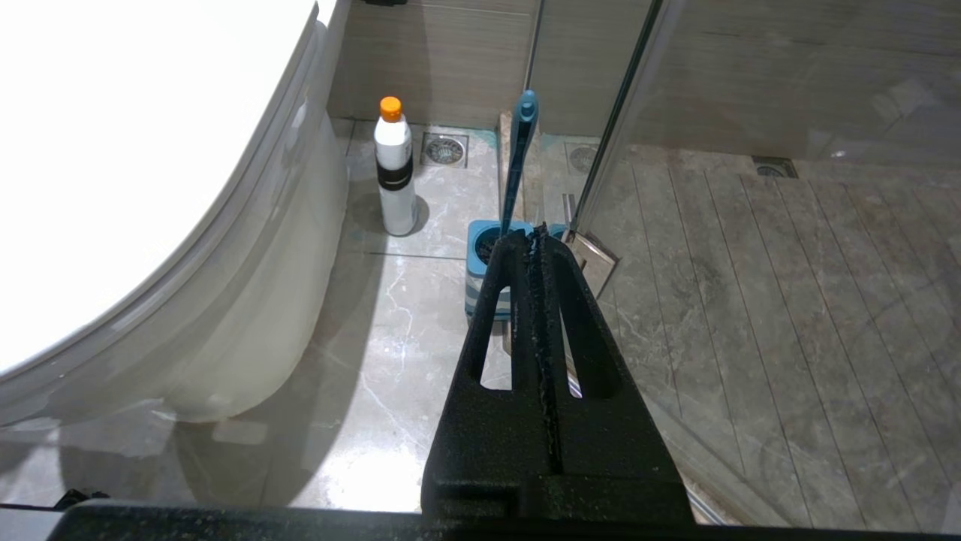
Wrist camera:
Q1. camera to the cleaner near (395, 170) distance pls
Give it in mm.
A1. about 758 millimetres

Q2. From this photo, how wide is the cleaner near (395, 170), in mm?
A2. about 56 millimetres

